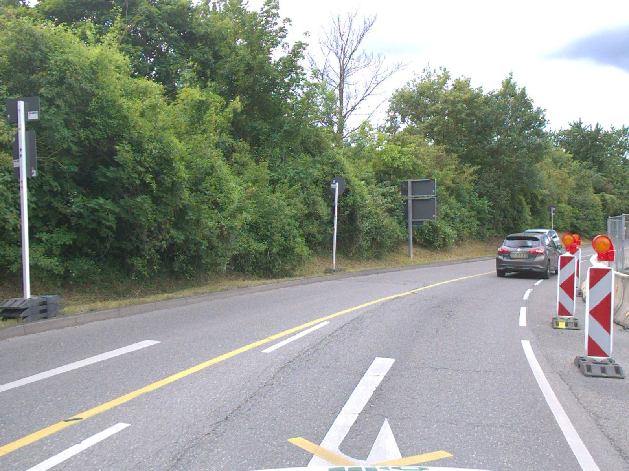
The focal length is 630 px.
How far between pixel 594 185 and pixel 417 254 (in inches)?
1818

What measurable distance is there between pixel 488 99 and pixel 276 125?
79.4ft

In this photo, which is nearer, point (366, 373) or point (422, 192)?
point (366, 373)

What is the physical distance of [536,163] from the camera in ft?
158

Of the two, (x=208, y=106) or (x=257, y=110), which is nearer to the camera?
(x=208, y=106)

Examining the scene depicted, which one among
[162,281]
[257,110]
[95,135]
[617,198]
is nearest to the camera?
[95,135]

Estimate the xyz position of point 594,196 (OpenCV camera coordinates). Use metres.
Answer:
(27.91, -3.70, 61.89)

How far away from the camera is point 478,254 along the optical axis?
107ft

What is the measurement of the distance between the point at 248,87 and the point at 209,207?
8554 millimetres

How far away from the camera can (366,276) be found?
20569 mm

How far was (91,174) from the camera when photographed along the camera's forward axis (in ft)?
42.2

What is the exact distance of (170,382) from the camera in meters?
6.43

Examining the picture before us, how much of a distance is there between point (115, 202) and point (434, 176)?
2364 cm

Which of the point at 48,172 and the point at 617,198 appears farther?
the point at 617,198

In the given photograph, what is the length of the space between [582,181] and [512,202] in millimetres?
21310

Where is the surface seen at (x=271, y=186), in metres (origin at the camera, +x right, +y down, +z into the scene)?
(-1.31, -1.41, 19.37)

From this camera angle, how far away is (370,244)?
26.8m

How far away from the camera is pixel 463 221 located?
37548 mm

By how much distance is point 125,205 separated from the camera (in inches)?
491

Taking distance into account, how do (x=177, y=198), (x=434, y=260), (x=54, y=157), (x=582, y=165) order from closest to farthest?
(x=54, y=157)
(x=177, y=198)
(x=434, y=260)
(x=582, y=165)

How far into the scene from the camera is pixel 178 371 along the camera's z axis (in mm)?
6865

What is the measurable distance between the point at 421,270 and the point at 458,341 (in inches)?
584

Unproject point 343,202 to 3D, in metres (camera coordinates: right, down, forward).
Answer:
(1.09, -1.16, 23.42)
